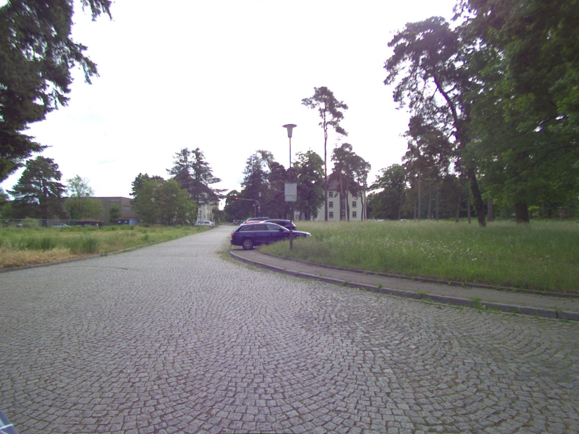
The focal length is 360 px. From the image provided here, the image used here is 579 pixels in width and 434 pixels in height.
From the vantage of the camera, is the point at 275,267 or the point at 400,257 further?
the point at 275,267

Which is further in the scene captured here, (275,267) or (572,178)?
(572,178)

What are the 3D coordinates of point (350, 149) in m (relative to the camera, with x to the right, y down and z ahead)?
(13.34, -14.40, 80.92)

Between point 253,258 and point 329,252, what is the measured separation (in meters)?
4.05

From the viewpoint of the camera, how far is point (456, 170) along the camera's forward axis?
3471 cm

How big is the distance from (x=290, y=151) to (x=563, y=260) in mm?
9585

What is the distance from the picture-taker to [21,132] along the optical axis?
13726 millimetres

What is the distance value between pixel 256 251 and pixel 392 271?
381 inches

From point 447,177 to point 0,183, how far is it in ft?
107

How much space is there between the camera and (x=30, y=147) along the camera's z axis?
495 inches

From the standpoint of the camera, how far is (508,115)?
779 cm

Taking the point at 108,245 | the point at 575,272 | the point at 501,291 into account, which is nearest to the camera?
the point at 501,291

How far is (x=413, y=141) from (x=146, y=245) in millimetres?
57977

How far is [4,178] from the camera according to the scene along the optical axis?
11670mm

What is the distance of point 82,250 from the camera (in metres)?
16.4

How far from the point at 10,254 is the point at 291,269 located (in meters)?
12.2

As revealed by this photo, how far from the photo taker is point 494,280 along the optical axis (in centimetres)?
843

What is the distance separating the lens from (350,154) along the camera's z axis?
79544 mm

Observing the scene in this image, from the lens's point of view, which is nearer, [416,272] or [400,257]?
[416,272]

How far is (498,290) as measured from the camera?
8019 millimetres

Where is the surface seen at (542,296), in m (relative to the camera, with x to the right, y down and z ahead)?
(5.01, 1.52, 7.58)

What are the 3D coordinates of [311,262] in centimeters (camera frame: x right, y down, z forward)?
(74, 153, 1266)

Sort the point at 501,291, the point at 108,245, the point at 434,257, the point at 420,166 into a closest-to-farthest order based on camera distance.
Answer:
the point at 501,291 → the point at 434,257 → the point at 108,245 → the point at 420,166
